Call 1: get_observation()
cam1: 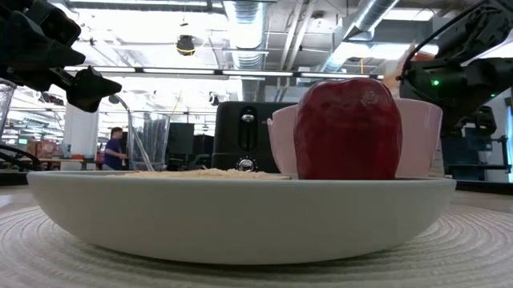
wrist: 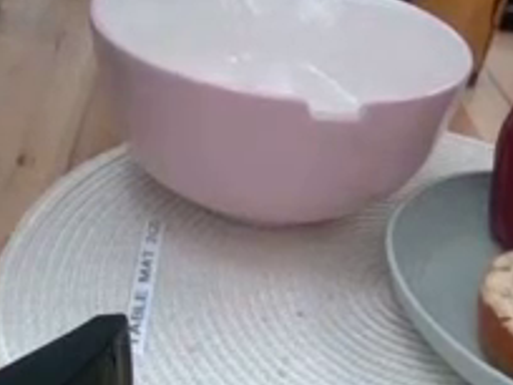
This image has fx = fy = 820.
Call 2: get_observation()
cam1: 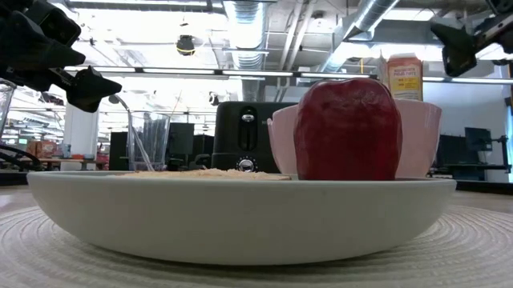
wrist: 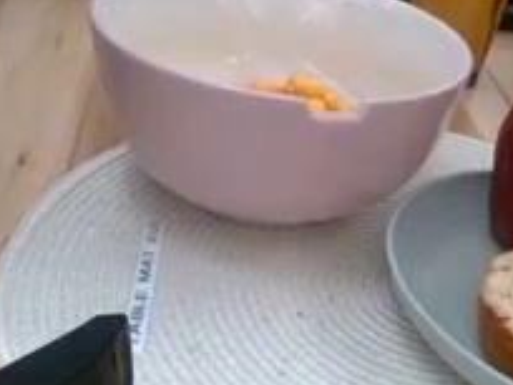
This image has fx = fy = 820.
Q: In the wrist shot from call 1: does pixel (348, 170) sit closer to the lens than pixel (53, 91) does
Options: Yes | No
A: Yes
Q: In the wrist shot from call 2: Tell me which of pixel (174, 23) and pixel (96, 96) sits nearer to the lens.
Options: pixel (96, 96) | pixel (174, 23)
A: pixel (174, 23)
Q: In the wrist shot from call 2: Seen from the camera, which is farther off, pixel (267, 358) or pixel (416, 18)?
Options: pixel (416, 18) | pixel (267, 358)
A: pixel (416, 18)
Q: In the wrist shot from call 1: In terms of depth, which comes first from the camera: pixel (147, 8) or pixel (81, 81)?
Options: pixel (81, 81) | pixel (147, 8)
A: pixel (147, 8)
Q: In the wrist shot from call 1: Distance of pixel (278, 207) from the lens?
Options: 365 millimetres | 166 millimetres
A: 365 millimetres
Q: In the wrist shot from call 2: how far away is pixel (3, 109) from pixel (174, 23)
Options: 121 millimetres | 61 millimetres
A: 121 millimetres
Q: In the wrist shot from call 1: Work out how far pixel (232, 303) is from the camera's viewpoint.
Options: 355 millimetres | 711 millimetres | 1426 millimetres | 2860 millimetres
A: 355 millimetres
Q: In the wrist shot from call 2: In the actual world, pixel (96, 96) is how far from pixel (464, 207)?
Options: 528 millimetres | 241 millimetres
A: 241 millimetres
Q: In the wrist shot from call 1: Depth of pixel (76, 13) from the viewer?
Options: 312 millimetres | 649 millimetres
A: 649 millimetres
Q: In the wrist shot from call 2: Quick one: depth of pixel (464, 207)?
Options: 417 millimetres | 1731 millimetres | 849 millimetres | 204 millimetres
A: 417 millimetres
